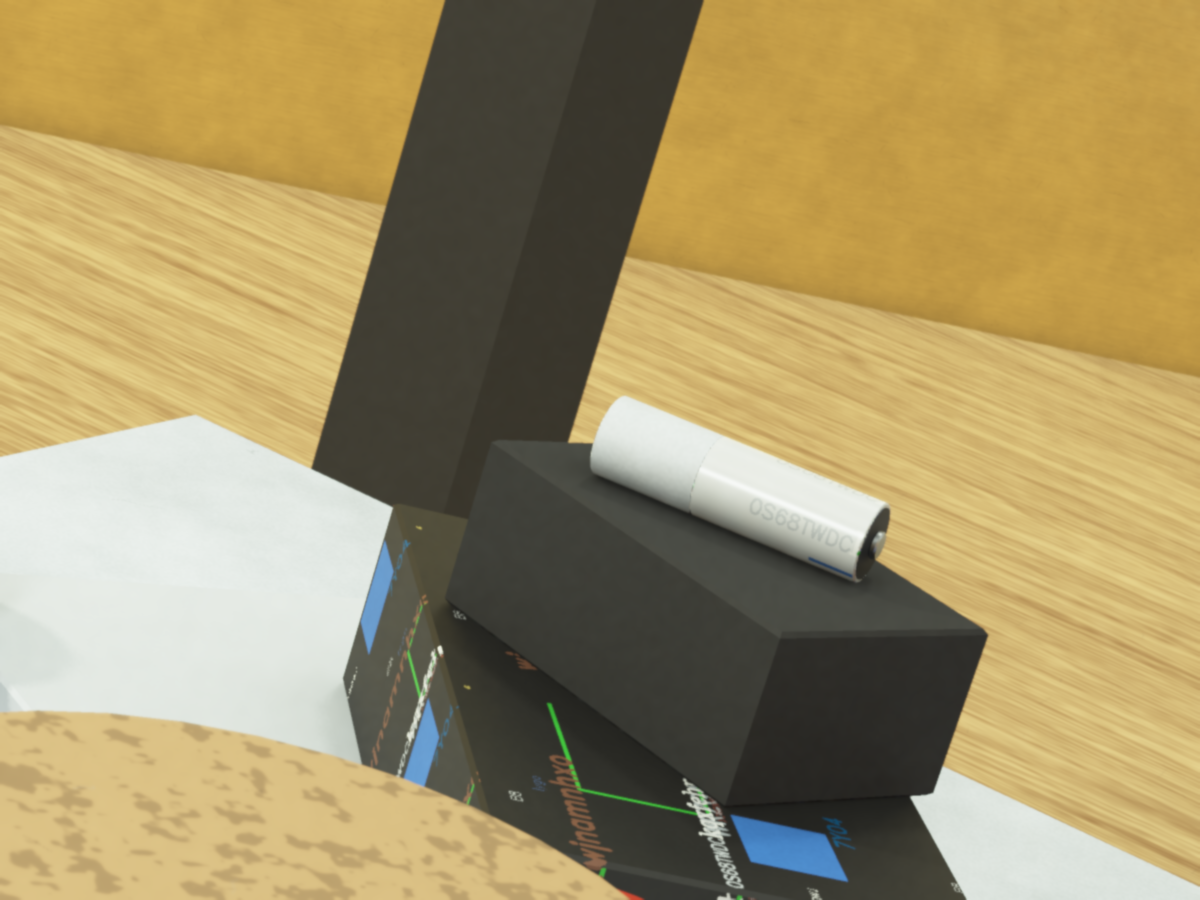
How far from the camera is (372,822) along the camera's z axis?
29.5 cm

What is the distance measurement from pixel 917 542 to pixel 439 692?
262.0 centimetres

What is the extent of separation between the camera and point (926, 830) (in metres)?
0.59

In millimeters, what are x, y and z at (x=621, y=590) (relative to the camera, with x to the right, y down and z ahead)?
(4, 23, 591)

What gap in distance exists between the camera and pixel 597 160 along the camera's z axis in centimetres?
199.4

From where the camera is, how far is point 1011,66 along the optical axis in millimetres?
3930

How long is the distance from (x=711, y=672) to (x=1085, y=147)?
11.409 ft

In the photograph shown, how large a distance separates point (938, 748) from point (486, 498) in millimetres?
88

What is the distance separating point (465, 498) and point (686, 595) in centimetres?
144.1

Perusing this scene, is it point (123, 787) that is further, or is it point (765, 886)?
point (765, 886)

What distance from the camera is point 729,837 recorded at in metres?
0.56

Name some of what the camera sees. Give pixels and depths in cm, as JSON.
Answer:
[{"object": "box", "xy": [713, 637], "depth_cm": 57.4}]

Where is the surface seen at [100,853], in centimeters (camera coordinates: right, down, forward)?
(-3.8, 3.1, 27.5)

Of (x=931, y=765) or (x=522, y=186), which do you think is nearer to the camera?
(x=931, y=765)

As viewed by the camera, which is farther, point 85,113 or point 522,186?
point 85,113

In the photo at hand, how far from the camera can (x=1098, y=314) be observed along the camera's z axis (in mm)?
4075

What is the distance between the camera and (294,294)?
336.2 cm

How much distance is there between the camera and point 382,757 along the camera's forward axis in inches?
24.65
